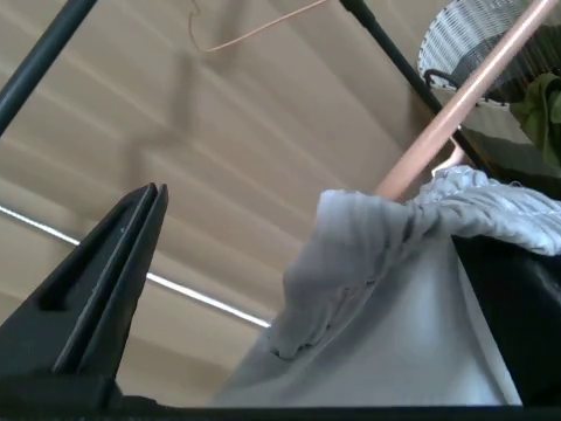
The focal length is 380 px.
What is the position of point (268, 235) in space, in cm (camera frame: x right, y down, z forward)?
(-2.6, 5.2, 80.6)

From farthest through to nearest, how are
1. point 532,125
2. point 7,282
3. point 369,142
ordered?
1. point 369,142
2. point 532,125
3. point 7,282

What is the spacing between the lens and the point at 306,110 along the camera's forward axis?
2.750 ft

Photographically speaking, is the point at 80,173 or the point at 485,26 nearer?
the point at 80,173

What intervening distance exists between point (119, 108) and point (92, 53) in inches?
3.51

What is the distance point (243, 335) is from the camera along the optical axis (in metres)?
0.777

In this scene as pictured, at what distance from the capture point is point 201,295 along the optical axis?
72.2cm

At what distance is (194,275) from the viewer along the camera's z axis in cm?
71.6

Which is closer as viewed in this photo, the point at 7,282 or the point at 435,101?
the point at 7,282

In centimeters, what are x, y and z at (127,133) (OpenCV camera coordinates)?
(-25.4, -12.8, 62.5)

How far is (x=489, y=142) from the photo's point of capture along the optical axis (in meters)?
0.839

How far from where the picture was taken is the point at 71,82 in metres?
0.571

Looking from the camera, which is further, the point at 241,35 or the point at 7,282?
the point at 241,35

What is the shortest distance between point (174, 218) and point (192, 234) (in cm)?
4.7

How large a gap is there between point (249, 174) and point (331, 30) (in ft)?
1.283

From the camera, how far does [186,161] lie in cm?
69.1

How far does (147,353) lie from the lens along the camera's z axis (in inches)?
26.44

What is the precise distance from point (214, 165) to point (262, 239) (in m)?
0.187

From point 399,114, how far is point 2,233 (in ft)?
2.991

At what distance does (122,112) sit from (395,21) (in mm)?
768

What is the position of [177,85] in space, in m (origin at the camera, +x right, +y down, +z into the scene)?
(-0.184, -0.222, 0.668)

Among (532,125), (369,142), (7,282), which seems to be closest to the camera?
(7,282)

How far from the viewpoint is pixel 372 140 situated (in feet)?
3.168
